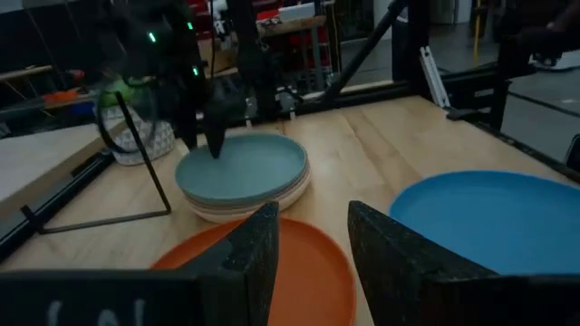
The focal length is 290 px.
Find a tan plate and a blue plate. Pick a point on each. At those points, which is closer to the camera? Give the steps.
Tan plate: at (220, 215), depth ≈ 35.8 cm
Blue plate: at (258, 166), depth ≈ 45.5 cm
Compare the depths: 35.8 < 45.5
Closer: tan plate
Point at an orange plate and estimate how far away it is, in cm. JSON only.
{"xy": [313, 300], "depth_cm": 24.5}
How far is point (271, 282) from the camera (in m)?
0.09
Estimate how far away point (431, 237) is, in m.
0.29
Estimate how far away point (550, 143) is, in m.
1.94
